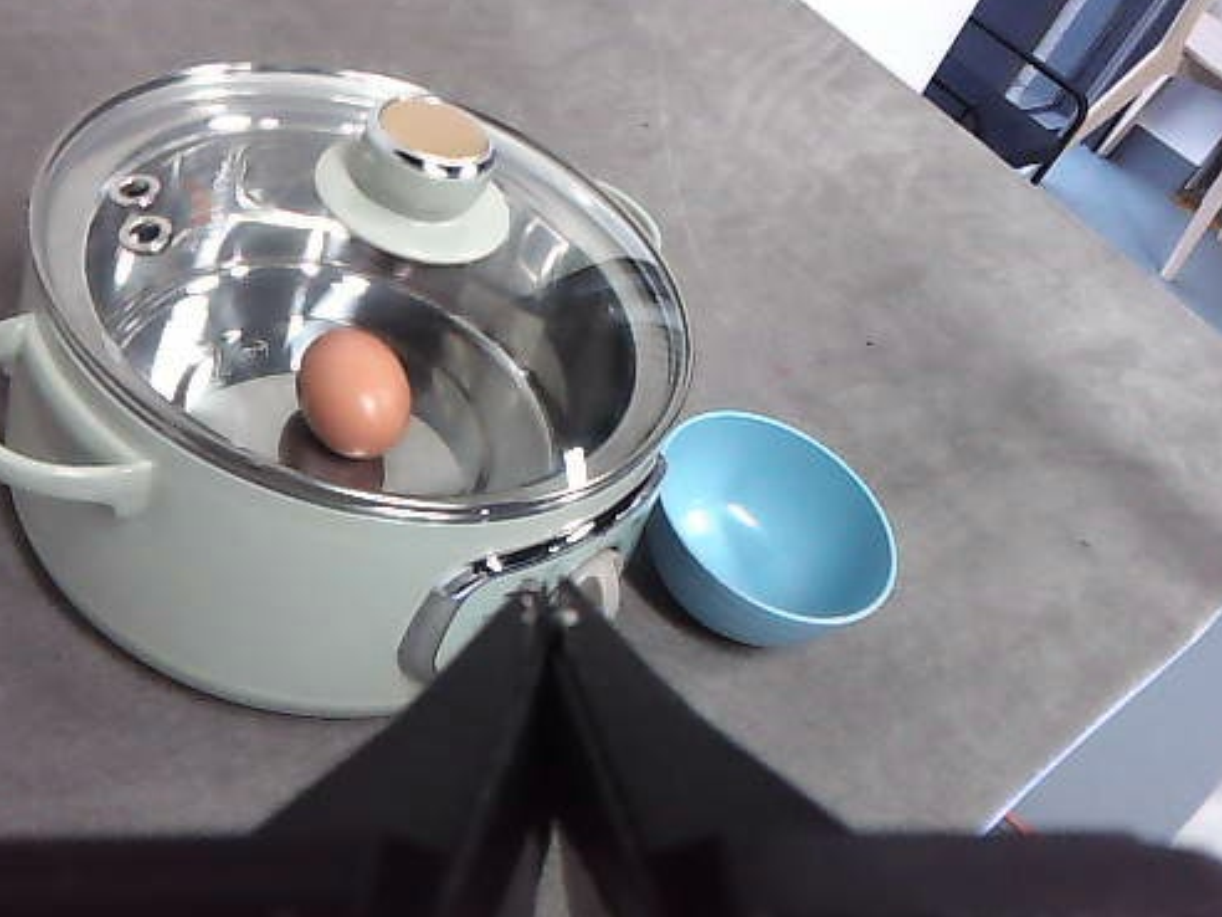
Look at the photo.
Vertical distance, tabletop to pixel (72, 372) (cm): 12
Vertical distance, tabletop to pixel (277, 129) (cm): 13
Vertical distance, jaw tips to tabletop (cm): 28
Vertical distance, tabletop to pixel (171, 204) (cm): 11
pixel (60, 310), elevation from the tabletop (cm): 13
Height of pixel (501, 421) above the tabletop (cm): 4
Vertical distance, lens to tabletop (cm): 39
